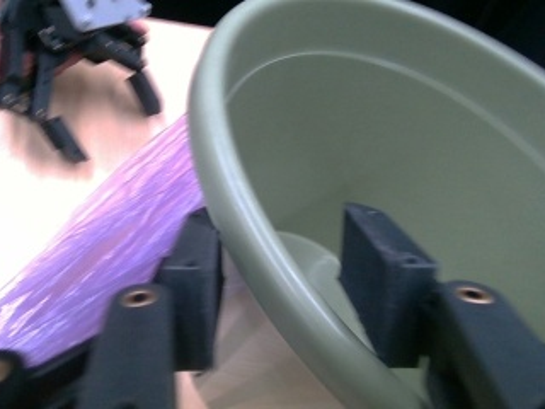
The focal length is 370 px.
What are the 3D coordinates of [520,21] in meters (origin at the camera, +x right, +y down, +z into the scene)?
(0.832, -0.617, 1.288)

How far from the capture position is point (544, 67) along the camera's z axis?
4.281 feet

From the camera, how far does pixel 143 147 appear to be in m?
0.334

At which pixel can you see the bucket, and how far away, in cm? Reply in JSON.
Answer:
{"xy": [436, 154], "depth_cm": 21.7}

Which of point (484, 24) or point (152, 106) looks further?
point (484, 24)

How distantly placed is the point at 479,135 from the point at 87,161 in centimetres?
28.6

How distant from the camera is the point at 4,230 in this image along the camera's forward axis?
9.81 inches

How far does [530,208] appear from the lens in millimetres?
199

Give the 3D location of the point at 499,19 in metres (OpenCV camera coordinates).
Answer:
(0.781, -0.638, 1.314)

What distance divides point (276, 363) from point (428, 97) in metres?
0.191

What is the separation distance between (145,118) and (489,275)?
0.311 m

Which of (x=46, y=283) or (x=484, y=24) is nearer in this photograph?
(x=46, y=283)

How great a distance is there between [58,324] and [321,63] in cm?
21.5

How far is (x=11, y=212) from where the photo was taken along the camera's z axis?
258 mm

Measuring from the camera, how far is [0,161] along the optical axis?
0.277 m

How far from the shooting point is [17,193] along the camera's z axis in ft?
0.878

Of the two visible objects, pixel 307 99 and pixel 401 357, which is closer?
pixel 401 357

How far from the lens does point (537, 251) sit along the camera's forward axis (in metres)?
0.194
